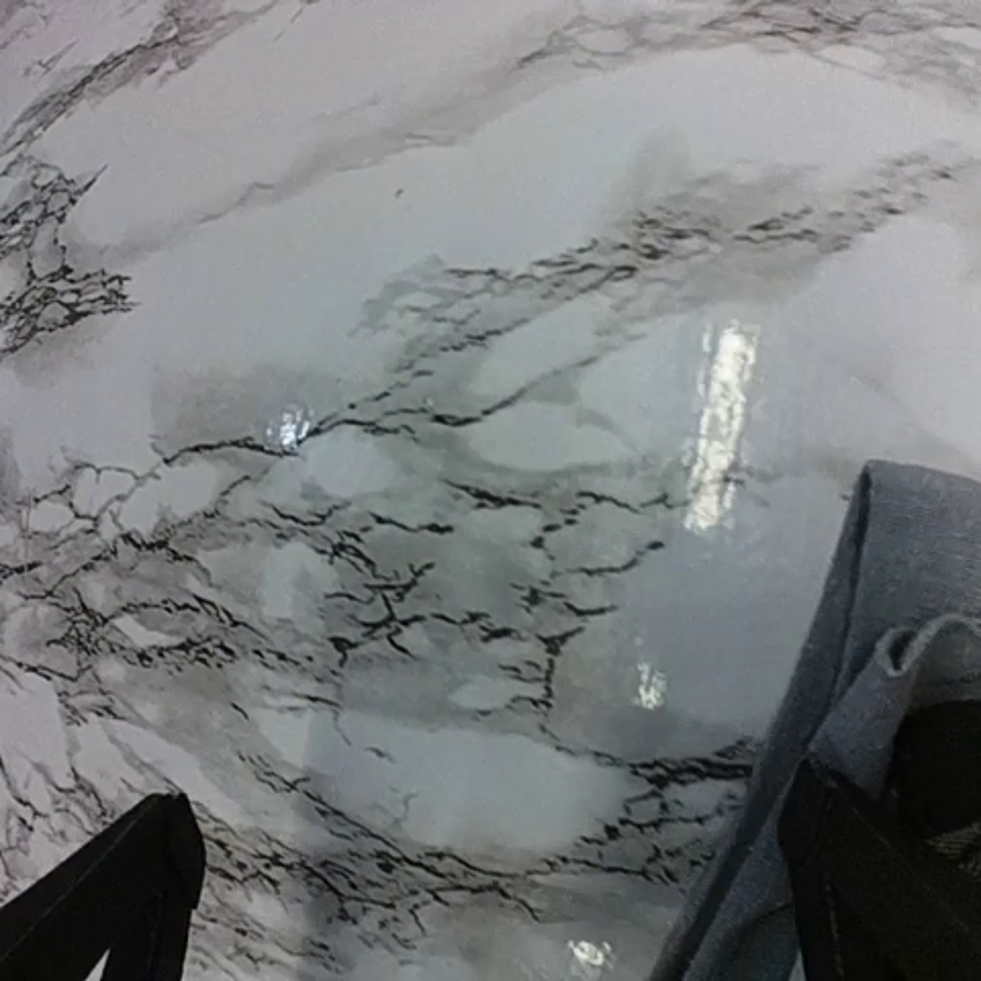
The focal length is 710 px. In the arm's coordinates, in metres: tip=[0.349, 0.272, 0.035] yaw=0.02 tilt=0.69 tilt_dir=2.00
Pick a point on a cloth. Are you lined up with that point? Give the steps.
Cloth: at (969, 591)
Where the gripper would land if it went straight down: (531, 799)
Offset right in the image ≈ 0.075 m
Offset up in the image ≈ 0.034 m
Image right, in the arm's axes = (cos(yaw), sin(yaw)) = (cos(0.02), sin(0.02)) = (1.000, 0.020)
Image up, in the arm's axes = (-sin(yaw), cos(yaw)) = (-0.020, 1.000)
Move = offset right × image right + offset up × image up = 0.075 × (1.000, 0.020) + 0.034 × (-0.020, 1.000) = (0.074, 0.036) m
Goal = tip + move = (0.349, 0.272) + (0.074, 0.036) = (0.423, 0.308) m
Distance to move = √(0.074² + 0.036²) = 0.082 m
Lined up (within 0.02 m)? 0.082 ≥ 0.02, so no
